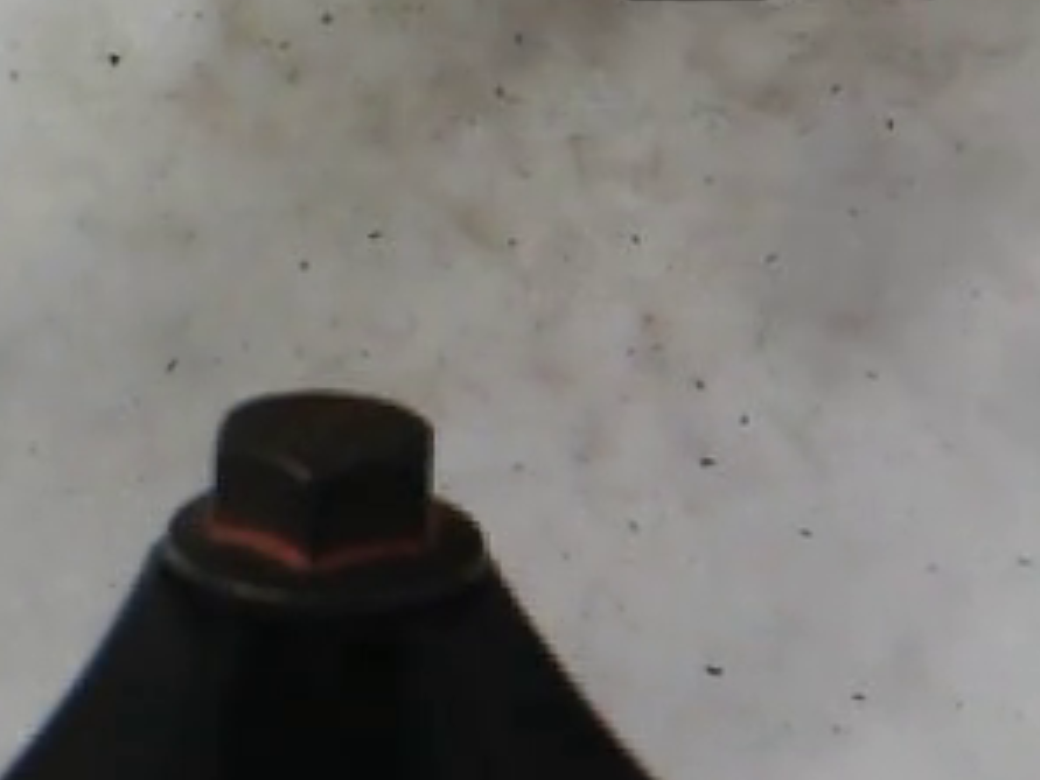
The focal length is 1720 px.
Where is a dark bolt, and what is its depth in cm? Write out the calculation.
Position in the image: (320, 470)
Opposite edges: (215, 480), (428, 480)
Size in pixels = 428 - 215 = 213 px
Real size ≈ 1.3 cm
Distance = focal length * real size / size in pixels = 1720 * 1.3 / 213 = 10.5 cm
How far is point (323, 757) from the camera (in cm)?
10.3
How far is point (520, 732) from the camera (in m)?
0.090
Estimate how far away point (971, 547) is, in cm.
25.2
